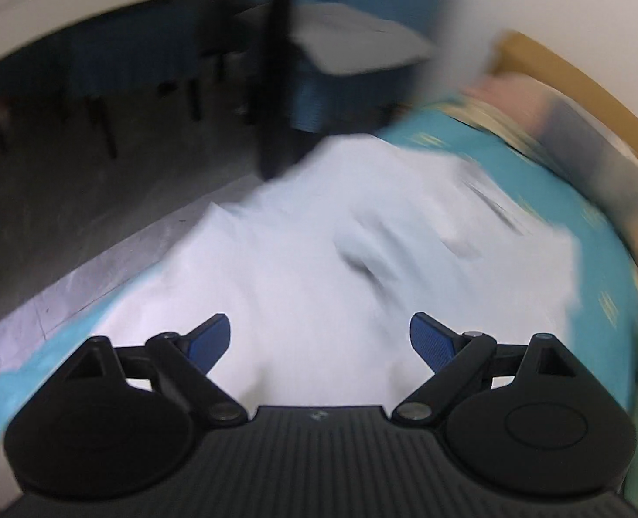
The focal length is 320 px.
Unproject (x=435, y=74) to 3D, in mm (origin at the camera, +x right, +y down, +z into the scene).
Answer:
(416, -654, 969)

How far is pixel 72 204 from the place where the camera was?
0.755 m

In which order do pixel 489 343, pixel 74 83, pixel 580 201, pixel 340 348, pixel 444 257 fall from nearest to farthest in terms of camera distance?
pixel 489 343 → pixel 340 348 → pixel 444 257 → pixel 580 201 → pixel 74 83

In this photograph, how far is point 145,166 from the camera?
0.874 m

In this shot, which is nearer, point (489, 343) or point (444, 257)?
point (489, 343)

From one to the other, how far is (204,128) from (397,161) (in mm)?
865

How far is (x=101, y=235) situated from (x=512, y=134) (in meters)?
0.979

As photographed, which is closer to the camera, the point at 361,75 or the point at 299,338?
the point at 299,338

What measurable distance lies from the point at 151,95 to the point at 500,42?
1.287 meters

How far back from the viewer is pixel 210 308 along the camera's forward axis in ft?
0.847

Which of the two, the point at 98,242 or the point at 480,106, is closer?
the point at 480,106

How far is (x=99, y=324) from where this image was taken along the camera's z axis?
23.2cm

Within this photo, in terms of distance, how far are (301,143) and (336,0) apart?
582mm

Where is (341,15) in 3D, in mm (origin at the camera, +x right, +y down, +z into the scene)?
(61, -676, 713)

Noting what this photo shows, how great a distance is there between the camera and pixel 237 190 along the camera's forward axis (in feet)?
2.882

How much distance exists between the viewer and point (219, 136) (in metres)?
0.993

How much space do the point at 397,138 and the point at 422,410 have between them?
1.474 feet

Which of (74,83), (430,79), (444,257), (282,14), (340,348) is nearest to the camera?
(340,348)

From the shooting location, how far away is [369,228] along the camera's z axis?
32.4cm

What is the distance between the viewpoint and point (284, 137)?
0.832 metres

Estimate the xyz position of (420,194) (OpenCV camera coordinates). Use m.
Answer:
(0.118, -0.073, 0.358)

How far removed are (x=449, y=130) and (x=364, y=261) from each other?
1.080 feet

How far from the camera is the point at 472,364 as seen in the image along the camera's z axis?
0.235 feet
